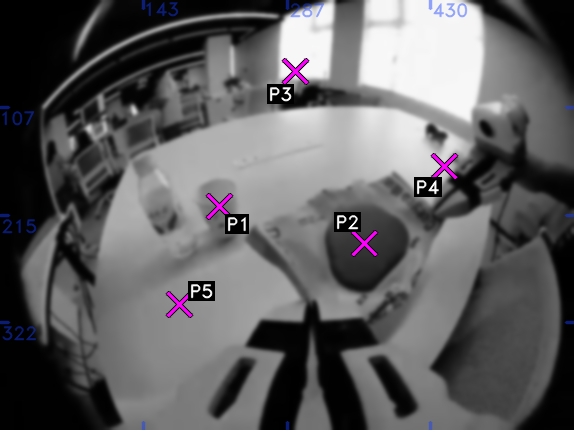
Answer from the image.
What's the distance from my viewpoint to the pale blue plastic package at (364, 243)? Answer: approximately 16.6 centimetres
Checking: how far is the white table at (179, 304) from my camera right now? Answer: approximately 20.9 centimetres
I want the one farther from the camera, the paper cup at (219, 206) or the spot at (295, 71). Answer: the spot at (295, 71)
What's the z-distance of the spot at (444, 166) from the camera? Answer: approximately 58.8 centimetres
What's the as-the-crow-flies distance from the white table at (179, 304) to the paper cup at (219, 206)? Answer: approximately 15.6 centimetres
